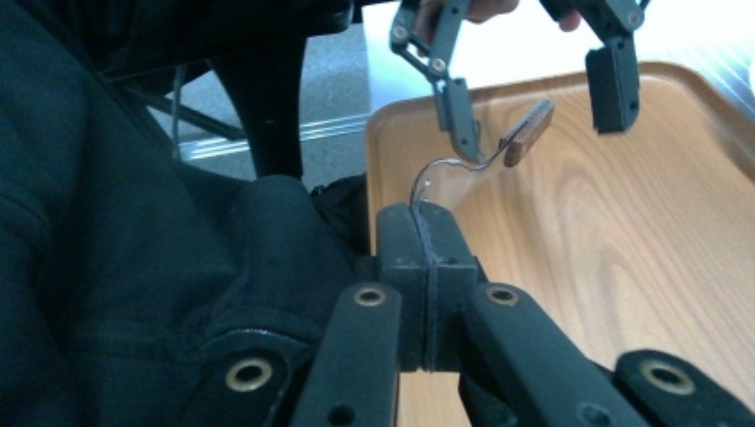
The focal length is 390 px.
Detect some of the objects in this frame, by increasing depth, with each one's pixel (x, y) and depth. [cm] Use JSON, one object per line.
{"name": "wooden tray", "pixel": [643, 237], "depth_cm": 23.3}
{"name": "black chair", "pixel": [262, 79], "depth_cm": 42.3}

